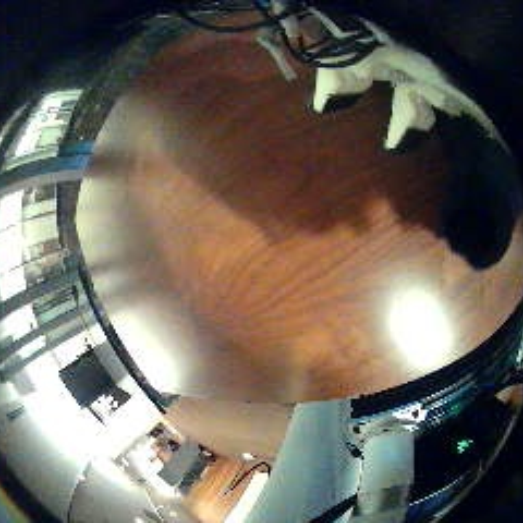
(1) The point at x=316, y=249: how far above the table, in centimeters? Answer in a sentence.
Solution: Its height is 0.0 centimetres.
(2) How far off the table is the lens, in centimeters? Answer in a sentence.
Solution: The camera is at 11.4 centimetres.
